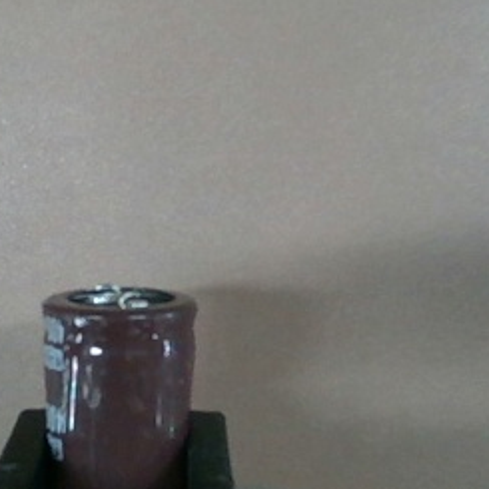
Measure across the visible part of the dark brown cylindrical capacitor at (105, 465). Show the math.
Actual size ≈ 2.4 cm
Endpoints: (54, 465), (186, 465)
Size in the image = 186 - 54 = 132 px
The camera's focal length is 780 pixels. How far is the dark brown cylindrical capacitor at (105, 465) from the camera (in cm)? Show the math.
Distance = focal length · actual size / size in the image = 780 · 2.4 / 132 = 14.2 cm
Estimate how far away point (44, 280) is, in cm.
21.2
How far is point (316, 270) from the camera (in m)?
0.205
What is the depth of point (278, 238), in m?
0.207
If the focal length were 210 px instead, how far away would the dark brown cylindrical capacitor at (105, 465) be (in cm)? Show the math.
Distance = focal length · actual size / size in the image = 210 · 2.4 / 132 = 3.8 cm
